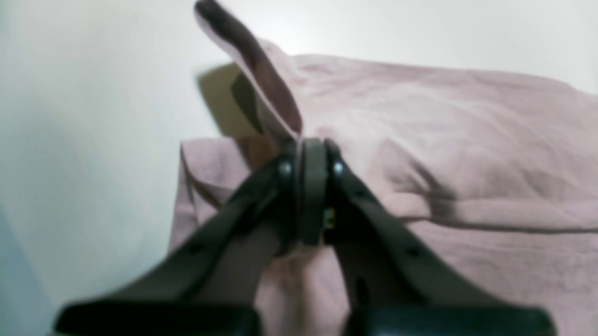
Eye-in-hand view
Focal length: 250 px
> Order point (414, 17) and point (84, 127) by distance to the camera: which is closest? Reply in plain English.
Point (84, 127) is closer.
> Camera distance of point (24, 311)? Use centimeters. Reply in plain English.
It's about 11.7 cm away.
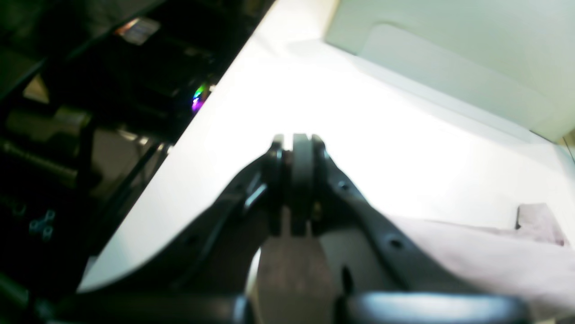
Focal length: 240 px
> Order point (400, 49) and point (229, 79) by distance to the camera: which is closest? Reply in plain English.
Point (229, 79) is closer.
> Camera distance of point (96, 277)? Use centimeters. Reply in plain English.
It's about 27.7 cm away.
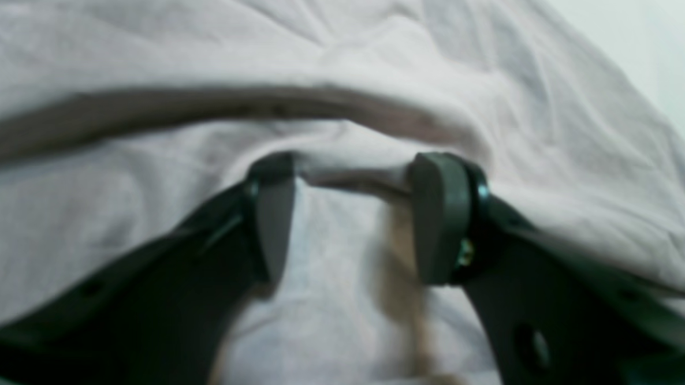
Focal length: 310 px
> Order point (162, 208) and point (443, 79) by distance to the camera: which is closest? Reply in plain English.
Point (162, 208) is closer.
> Camera distance of point (144, 30)? Use centimeters. Reply in plain English.
It's about 10.8 cm away.
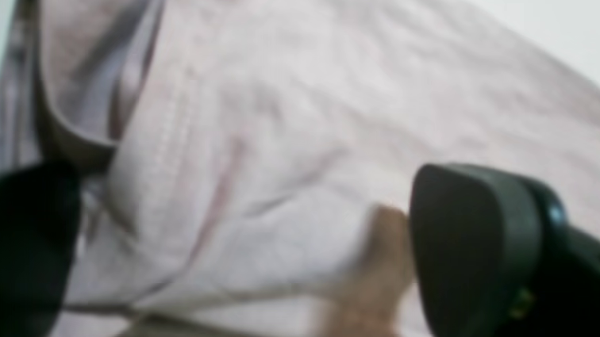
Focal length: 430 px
> Order point (561, 67) and point (523, 249) by distance to the camera: which is closest? Reply in plain English.
Point (523, 249) is closer.
> Camera distance of point (442, 58)? Use centimeters. Reply in plain English.
It's about 15.7 cm away.
